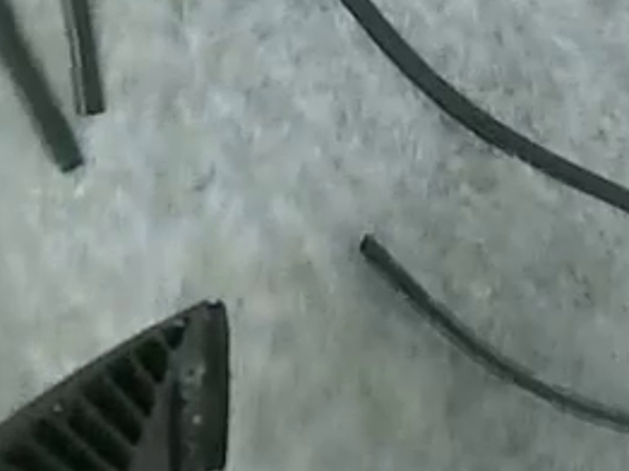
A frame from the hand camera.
Q: Who's farther from the camera here, the spot at pixel column 190, row 464 or the spot at pixel column 20, row 467?
A: The spot at pixel column 190, row 464.
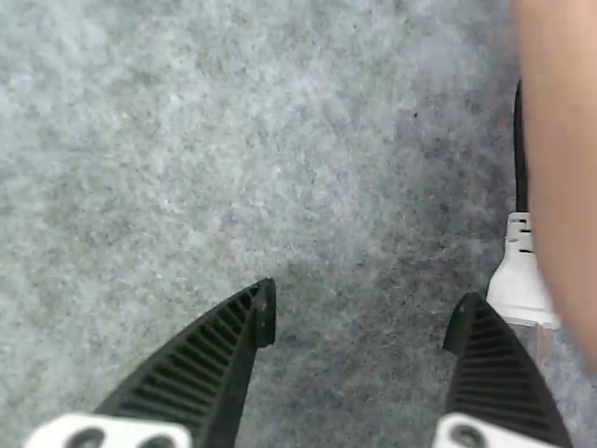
Q: Who's farther from the camera here, the spot at pixel column 509, row 32 or the spot at pixel column 243, row 303?
A: The spot at pixel column 509, row 32.
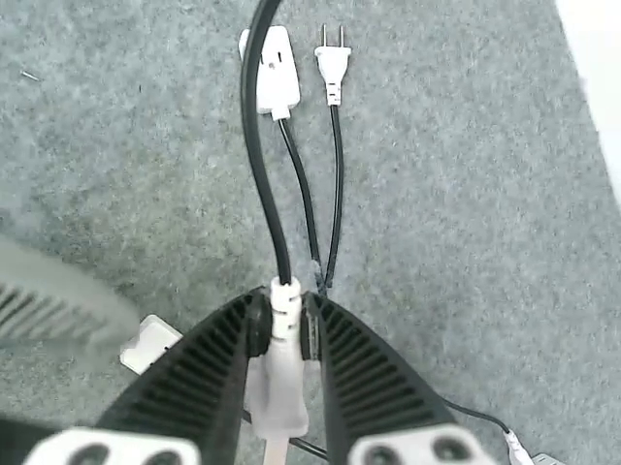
Q: Who's farther from the camera here, the spot at pixel column 123, row 86 or the spot at pixel column 432, row 374?
A: The spot at pixel column 432, row 374.
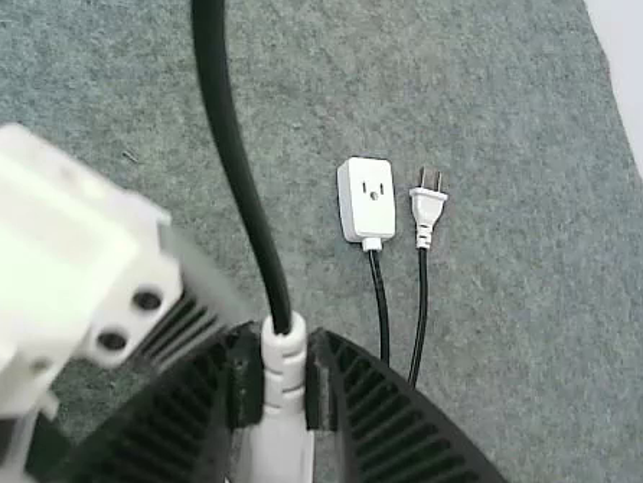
Q: Who's farther from the camera here, the spot at pixel column 453, row 462 or the spot at pixel column 590, row 286?
A: The spot at pixel column 590, row 286.
